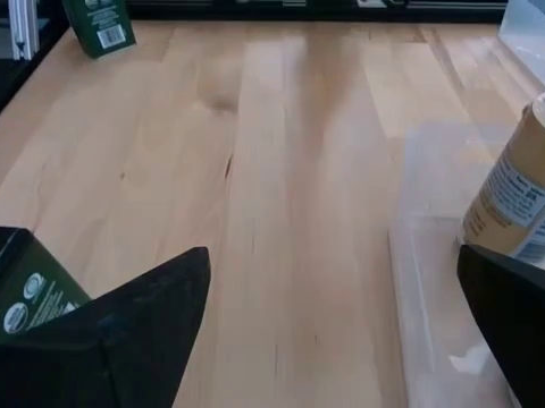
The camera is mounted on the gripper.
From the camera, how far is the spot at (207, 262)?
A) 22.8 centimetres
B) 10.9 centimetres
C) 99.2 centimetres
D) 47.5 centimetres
B) 10.9 centimetres
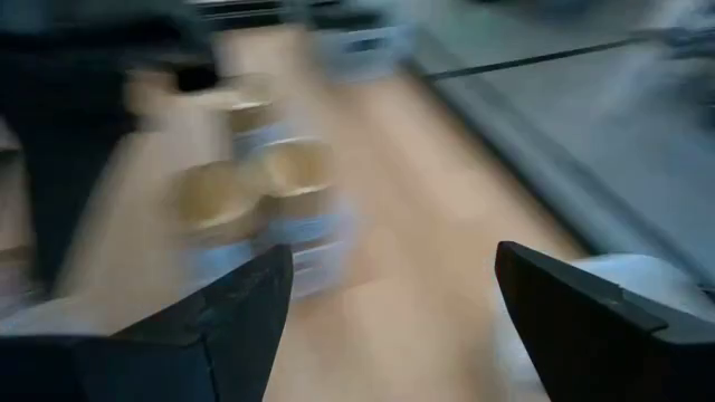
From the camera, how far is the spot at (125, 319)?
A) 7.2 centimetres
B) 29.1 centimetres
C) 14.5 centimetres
B) 29.1 centimetres
